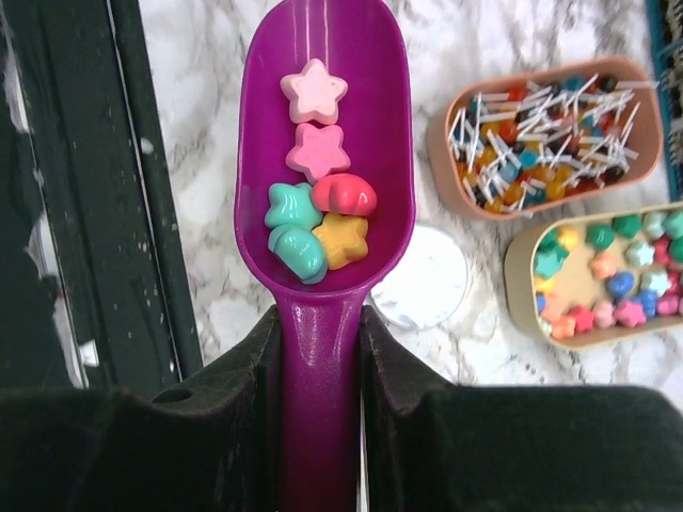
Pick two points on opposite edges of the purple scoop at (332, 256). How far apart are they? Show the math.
True size ≈ 4.7 cm
Endpoints: (242, 256), (399, 256)
Size in the image = 399 − 242 = 157 px
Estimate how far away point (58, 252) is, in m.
0.284
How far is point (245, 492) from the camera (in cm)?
7.1
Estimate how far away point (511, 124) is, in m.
0.322
